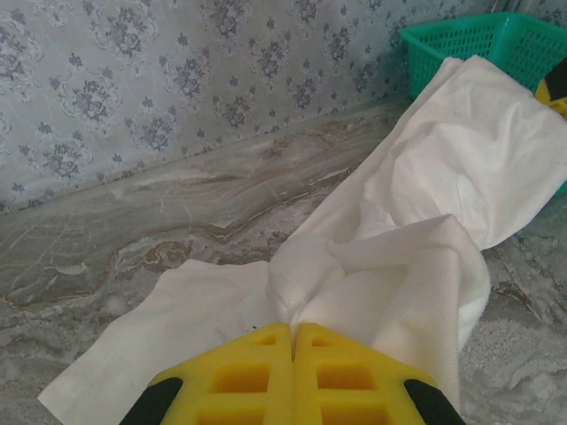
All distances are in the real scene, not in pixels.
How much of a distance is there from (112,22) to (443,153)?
1.208 feet

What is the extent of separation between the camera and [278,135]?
52.7 centimetres

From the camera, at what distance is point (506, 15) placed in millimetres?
606

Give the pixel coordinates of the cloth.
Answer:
(399, 248)

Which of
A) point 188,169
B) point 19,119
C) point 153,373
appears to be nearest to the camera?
point 153,373

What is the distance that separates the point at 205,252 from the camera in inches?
14.61

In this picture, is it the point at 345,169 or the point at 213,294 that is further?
the point at 345,169

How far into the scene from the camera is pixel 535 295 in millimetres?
341

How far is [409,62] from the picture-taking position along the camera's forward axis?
55.1 cm

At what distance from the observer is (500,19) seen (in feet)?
2.000

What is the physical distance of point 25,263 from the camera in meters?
0.357

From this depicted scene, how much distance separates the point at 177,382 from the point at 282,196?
0.375 meters

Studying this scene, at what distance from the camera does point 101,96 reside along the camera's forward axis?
397 millimetres

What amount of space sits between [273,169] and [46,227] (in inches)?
10.89

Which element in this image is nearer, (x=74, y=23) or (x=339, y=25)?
(x=74, y=23)

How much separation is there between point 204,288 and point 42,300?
0.157 meters

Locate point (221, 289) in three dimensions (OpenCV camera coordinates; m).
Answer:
(-0.062, 0.072, 0.328)

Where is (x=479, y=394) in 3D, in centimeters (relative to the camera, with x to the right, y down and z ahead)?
(15.6, 14.7, 27.8)
